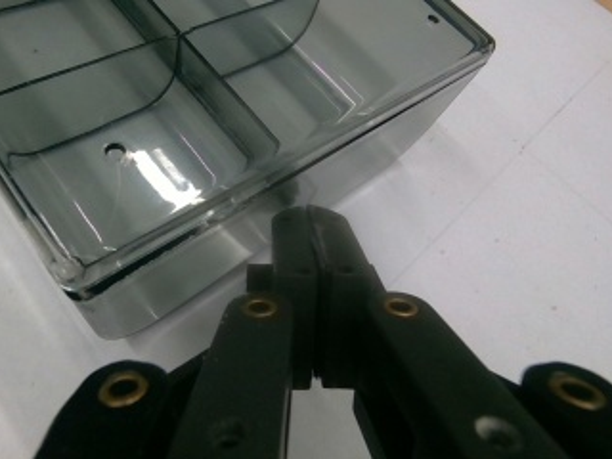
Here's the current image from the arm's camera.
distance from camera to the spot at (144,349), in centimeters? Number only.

9.1

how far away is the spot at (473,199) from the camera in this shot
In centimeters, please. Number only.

15.9

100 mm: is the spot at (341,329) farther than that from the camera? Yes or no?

no

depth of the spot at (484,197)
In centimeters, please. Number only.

16.1

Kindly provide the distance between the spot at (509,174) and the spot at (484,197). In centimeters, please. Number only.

2.0

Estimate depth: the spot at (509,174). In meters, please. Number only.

0.171

